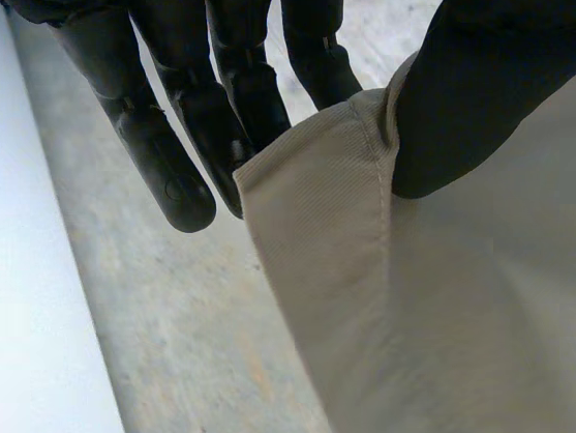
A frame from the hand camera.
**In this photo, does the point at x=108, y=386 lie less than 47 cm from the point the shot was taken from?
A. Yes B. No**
B

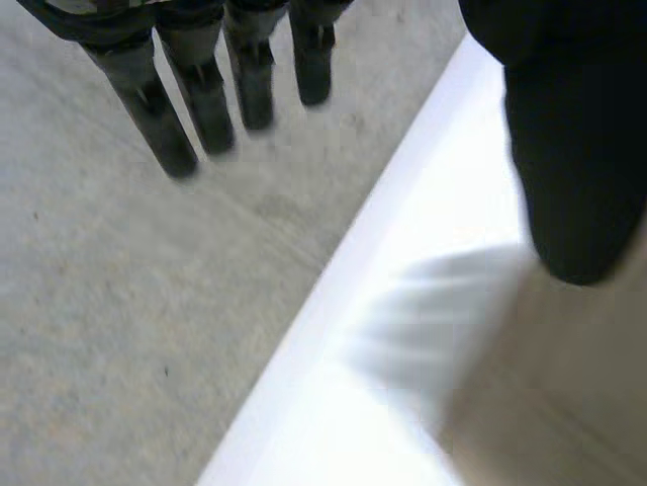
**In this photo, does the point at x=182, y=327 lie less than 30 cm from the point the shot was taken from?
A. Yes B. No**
B

